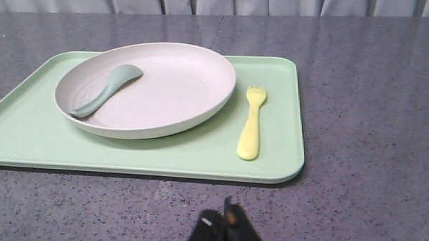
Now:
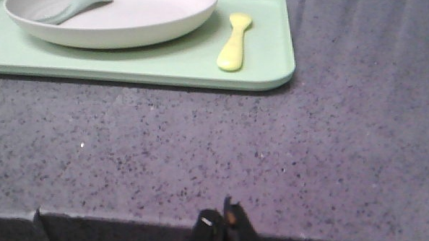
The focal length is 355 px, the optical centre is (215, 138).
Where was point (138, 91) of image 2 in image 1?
[171, 184]
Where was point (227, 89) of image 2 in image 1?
[246, 181]
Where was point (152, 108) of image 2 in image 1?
[184, 205]
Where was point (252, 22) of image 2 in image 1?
[266, 96]
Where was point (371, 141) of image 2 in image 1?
out of view
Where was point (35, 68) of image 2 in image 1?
[87, 167]
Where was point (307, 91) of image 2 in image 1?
[315, 182]
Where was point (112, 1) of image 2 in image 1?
[142, 74]
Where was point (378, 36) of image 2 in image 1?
[381, 108]
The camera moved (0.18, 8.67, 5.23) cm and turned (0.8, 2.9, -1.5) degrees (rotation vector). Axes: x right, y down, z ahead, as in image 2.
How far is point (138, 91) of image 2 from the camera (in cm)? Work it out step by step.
In image 1: (171, 184)
Lens distortion: small
With the camera's turn undone = (171, 184) rotated by (-0.8, -2.9, 1.5) degrees = (151, 188)
Shift in y = 188 - 91 = 97 px
Pixels from centre = 188 - 138 = 50 px
Depth = (focal length × move down - pixels from centre × move ahead) / shift = (355 × 8.67 - 50 × 5.23) / 97 = (3077.85 - 261.5) / 97 = 2816.35 / 97 = 29.0 cm
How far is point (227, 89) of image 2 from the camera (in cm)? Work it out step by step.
In image 1: (246, 181)
Lens distortion: small
With the camera's turn undone = (246, 181) rotated by (-0.8, -2.9, 1.5) degrees = (227, 186)
Shift in y = 186 - 89 = 97 px
Pixels from centre = 186 - 138 = 48 px
Depth = (focal length × move down - pixels from centre × move ahead) / shift = (355 × 8.67 - 48 × 5.23) / 97 = (3077.85 - 251.04) / 97 = 2826.81 / 97 = 29.1 cm
